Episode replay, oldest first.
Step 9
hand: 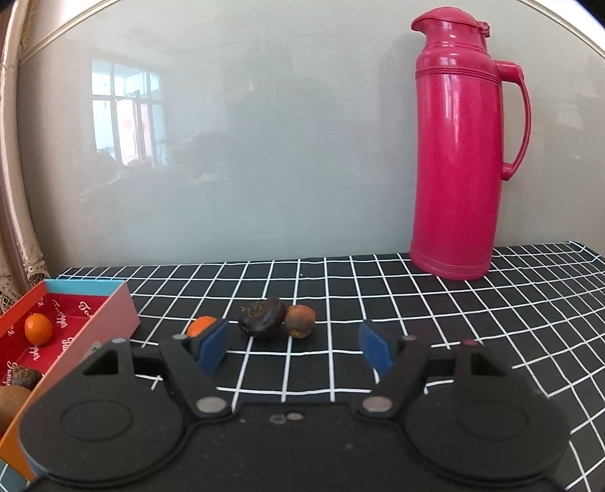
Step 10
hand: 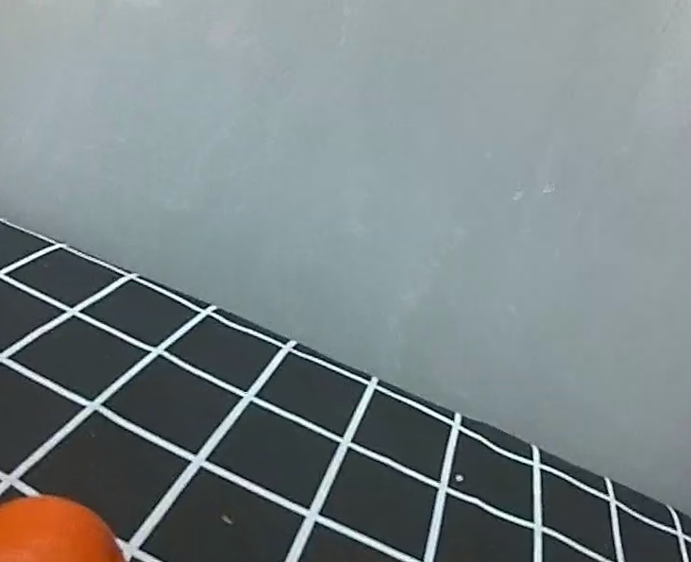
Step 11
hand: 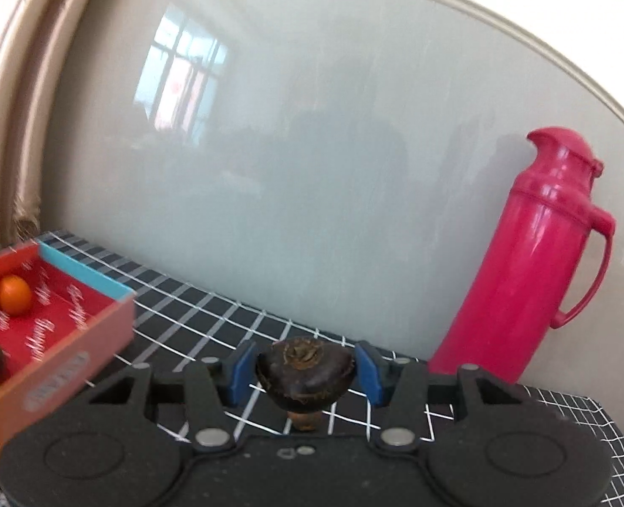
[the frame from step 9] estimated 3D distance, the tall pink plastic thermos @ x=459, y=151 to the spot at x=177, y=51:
17.4 inches
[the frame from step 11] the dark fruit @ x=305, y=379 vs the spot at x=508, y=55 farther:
The spot at x=508, y=55
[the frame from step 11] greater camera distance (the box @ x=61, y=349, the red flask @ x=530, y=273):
The red flask
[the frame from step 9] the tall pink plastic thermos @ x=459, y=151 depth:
11.2 inches
